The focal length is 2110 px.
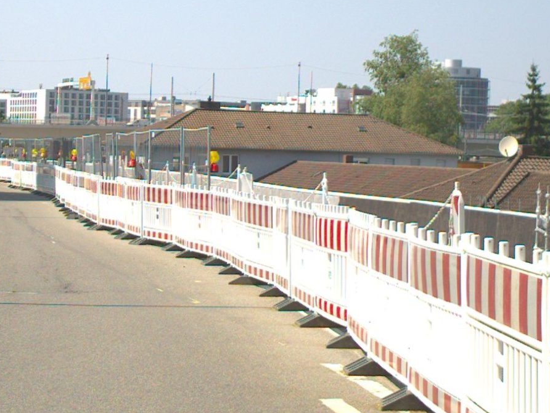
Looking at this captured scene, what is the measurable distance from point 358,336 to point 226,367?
3.08m

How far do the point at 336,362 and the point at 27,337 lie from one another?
122 inches

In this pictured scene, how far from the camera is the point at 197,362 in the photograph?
15.7 meters

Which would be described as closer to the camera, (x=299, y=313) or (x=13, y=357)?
(x=13, y=357)

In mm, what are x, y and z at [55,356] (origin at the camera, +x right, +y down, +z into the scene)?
(-1660, 1130, 15987)

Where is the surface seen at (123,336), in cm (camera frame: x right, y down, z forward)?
(-129, 110, 1796)

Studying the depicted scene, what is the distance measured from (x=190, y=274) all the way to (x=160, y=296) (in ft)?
14.3

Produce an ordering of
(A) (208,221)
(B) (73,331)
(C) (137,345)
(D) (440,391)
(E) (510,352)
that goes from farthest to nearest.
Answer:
(A) (208,221) → (B) (73,331) → (C) (137,345) → (D) (440,391) → (E) (510,352)

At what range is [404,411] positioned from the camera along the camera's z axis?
12545 millimetres

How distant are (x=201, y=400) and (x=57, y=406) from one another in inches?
36.0

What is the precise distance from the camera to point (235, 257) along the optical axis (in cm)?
2986

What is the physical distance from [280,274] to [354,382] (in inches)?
393

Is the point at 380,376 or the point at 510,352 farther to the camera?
the point at 380,376

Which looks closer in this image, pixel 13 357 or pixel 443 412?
pixel 443 412

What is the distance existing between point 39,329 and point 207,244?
13386 mm

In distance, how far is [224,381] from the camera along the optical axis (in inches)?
569

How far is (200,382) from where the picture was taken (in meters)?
14.2

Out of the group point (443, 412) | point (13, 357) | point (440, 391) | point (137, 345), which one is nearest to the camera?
point (440, 391)

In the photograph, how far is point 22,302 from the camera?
71.3 ft

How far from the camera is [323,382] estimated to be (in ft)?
47.6

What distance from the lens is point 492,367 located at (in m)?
10.2

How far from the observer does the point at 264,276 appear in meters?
25.6

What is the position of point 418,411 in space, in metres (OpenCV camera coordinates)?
(0.85, 1.20, 12.56)
